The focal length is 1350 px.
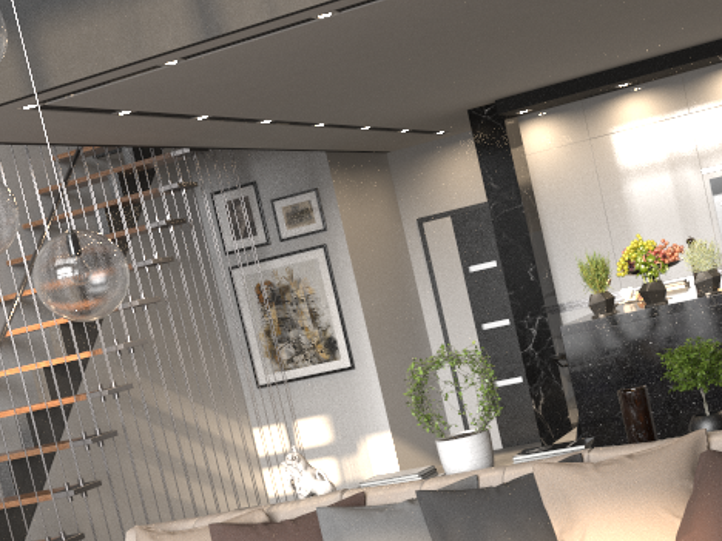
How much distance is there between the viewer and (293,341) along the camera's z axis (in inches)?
420

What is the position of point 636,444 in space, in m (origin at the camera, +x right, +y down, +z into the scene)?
(0.95, 0.60, 4.59)

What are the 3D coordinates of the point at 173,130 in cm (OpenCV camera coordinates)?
(-103, -77, 776)

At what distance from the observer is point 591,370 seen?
6.63 meters

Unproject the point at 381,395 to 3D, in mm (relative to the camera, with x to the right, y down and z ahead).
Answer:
(163, 969, 10423)

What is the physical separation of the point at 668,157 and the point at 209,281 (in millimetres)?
3720

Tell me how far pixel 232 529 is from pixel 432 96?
4.36m

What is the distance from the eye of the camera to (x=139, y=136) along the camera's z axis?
25.3 ft

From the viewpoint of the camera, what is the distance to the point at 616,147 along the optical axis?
9679 millimetres

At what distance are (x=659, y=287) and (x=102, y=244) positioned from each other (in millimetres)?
3733

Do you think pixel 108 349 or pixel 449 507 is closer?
pixel 449 507

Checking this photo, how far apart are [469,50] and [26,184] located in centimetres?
337

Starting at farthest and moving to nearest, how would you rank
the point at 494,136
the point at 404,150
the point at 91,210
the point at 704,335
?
the point at 404,150
the point at 494,136
the point at 91,210
the point at 704,335

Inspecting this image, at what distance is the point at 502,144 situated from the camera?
381 inches

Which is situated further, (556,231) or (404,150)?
(404,150)

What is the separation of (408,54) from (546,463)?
9.85 feet

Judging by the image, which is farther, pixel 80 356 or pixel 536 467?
pixel 80 356

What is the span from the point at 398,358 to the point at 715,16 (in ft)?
13.5

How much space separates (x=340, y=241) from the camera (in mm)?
10466

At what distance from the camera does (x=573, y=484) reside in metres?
4.35

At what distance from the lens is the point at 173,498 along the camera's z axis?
9710 mm

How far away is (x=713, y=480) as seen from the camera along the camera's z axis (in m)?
4.05

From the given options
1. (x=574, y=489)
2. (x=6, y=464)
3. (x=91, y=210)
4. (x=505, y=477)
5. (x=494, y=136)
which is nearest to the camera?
(x=574, y=489)
